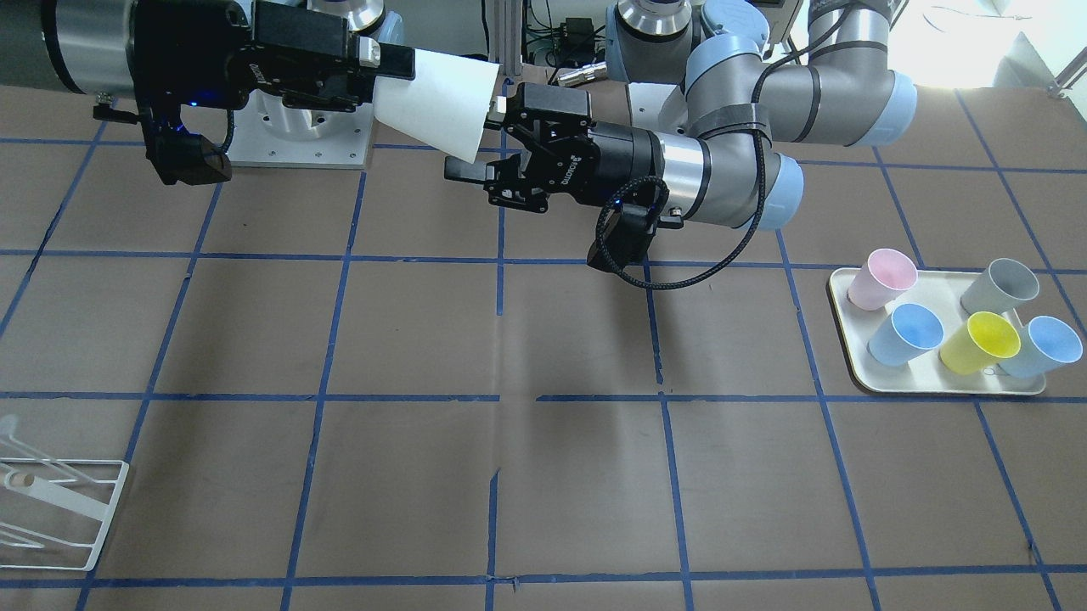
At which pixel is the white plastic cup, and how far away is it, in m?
(446, 103), 0.439 m
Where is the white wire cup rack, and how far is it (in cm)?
(27, 486), 60.9 cm
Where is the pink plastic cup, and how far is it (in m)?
(887, 274), 0.939 m
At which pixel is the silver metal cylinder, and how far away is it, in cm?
(588, 73), 117.7 cm
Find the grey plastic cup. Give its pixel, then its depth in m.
(1007, 283), 0.932 m
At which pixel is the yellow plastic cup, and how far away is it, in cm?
(987, 339), 88.4 cm
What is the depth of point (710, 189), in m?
0.53
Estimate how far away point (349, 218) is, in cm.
99.7
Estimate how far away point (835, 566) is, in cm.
76.0
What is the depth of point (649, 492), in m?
0.80
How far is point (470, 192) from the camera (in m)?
1.03
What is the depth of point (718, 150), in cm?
53.7
